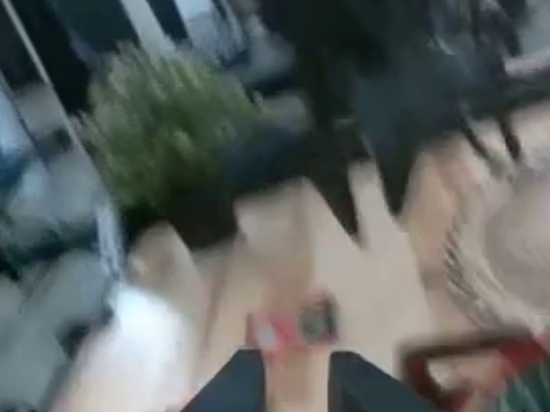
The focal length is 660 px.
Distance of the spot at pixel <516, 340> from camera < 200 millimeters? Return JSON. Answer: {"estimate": false}
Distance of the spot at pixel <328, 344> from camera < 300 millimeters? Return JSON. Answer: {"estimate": false}
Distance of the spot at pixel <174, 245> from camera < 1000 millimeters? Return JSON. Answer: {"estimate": true}
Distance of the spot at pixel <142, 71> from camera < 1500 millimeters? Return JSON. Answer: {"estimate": true}
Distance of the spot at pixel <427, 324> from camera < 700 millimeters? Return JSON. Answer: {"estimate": true}
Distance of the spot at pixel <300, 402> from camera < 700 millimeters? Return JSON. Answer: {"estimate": true}
